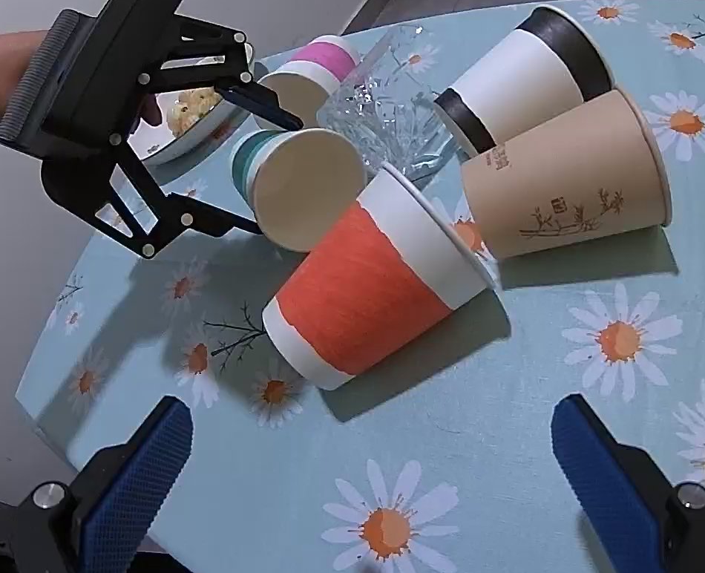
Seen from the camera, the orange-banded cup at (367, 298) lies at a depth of 18.8 centimetres.
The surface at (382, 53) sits 26.2 centimetres from the camera.
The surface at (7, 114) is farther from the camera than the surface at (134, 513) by 9.6 centimetres.
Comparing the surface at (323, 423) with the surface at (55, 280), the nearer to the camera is the surface at (323, 423).
